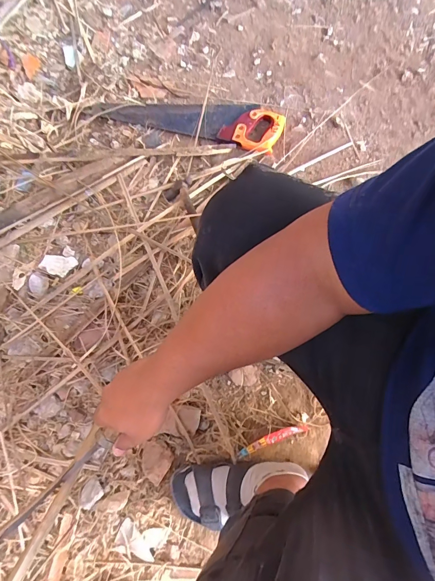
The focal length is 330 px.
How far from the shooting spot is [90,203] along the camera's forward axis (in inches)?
32.26

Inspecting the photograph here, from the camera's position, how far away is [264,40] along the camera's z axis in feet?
3.096

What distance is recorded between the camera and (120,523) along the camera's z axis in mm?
633

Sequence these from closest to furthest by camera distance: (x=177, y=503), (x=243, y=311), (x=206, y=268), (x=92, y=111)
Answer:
(x=243, y=311), (x=206, y=268), (x=177, y=503), (x=92, y=111)

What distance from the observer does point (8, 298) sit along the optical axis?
74.8 centimetres

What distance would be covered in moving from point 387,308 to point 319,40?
102.7 centimetres

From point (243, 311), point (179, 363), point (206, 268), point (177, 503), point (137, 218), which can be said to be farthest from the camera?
point (137, 218)

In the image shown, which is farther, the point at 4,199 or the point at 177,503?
the point at 4,199

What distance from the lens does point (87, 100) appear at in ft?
2.973

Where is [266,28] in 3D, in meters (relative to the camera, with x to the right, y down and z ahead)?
(0.142, -0.767, 0.958)

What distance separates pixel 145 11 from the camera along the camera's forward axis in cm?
104.5

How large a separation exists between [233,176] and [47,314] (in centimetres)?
54.1

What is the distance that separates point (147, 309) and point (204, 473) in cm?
34.7

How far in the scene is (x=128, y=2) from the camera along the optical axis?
1059 mm

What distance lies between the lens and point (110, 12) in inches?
41.01

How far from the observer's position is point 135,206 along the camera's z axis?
813 millimetres

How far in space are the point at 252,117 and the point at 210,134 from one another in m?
0.117

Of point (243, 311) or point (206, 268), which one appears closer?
point (243, 311)

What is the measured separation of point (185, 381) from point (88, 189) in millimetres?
643

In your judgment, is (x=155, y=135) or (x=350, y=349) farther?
(x=155, y=135)

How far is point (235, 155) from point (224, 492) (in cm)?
75.3

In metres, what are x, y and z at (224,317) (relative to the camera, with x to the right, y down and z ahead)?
(0.006, 0.024, 0.286)

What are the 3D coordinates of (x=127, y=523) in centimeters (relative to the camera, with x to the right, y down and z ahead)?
(-17.3, 44.7, 63.0)
